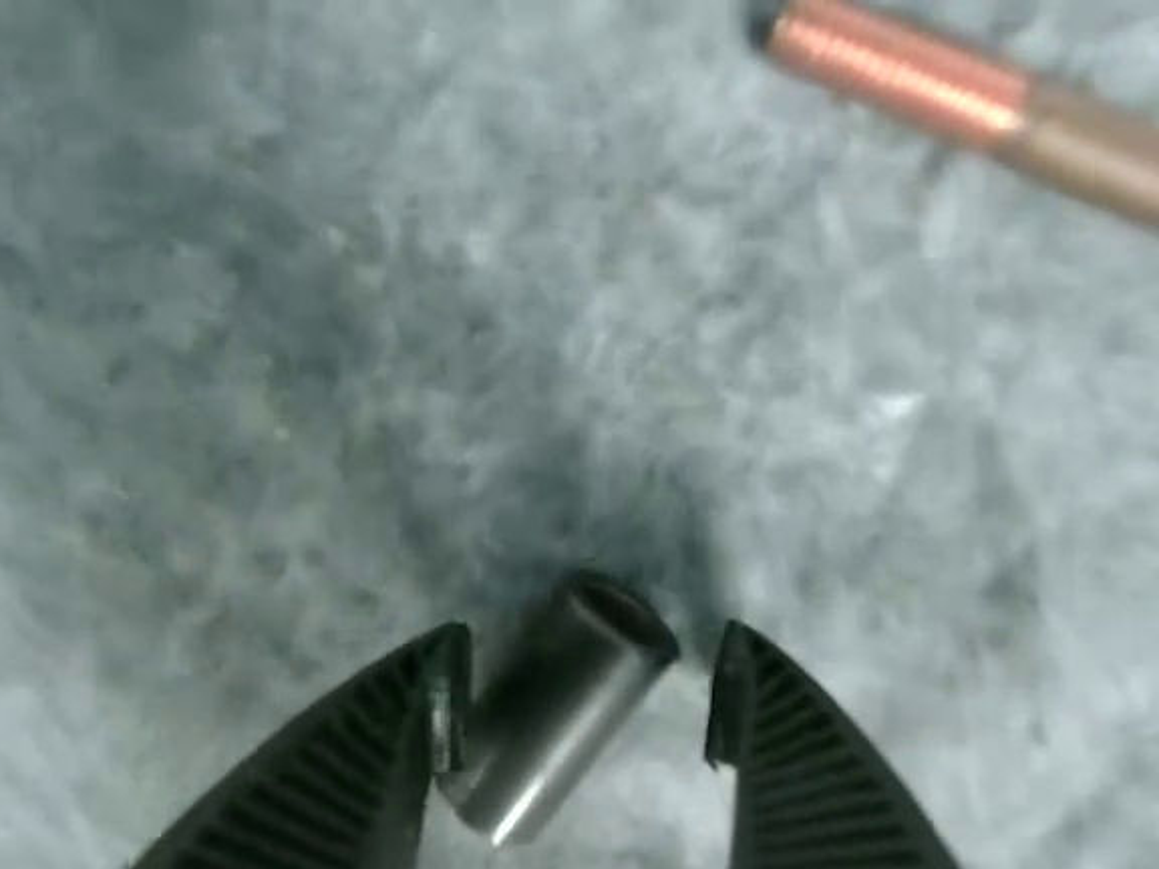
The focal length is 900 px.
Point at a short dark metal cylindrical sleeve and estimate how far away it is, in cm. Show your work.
Pixel: (558, 721)
Edges: (465, 819), (636, 596)
Apparent span = √((636 - 465)² + (819 - 596)²) = 281 px
Real span ≈ 3.6 cm
Depth = focal length × real span / apparent span = 900 × 3.6 / 281 = 11.5 cm
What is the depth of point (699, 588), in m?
0.119
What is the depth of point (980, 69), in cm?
9.8
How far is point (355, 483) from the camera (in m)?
0.120
